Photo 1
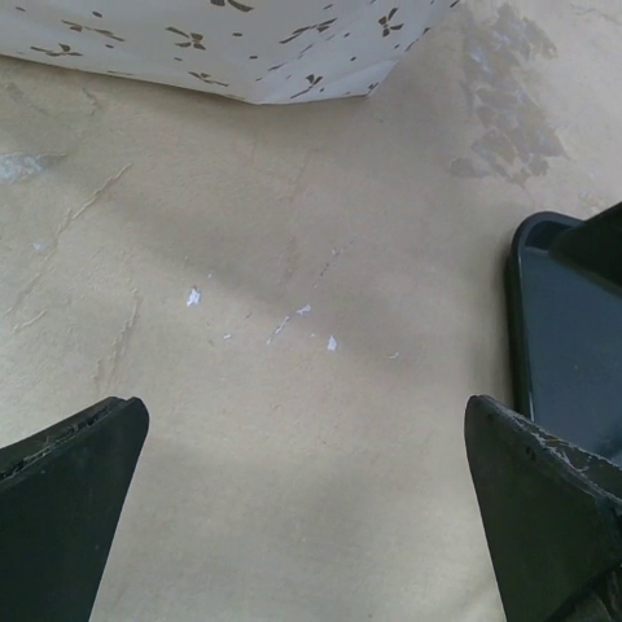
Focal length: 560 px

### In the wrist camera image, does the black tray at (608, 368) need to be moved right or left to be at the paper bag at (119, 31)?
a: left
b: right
a

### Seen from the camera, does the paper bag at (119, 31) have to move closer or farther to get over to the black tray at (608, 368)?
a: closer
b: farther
b

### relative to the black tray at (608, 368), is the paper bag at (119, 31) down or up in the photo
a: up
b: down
a

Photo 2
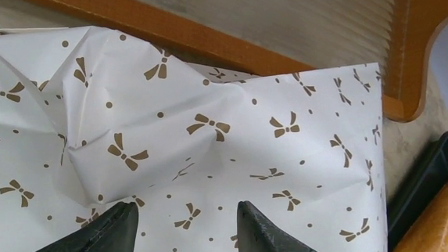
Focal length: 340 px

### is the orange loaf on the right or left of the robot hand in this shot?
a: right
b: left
a

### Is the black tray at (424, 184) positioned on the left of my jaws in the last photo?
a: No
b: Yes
a

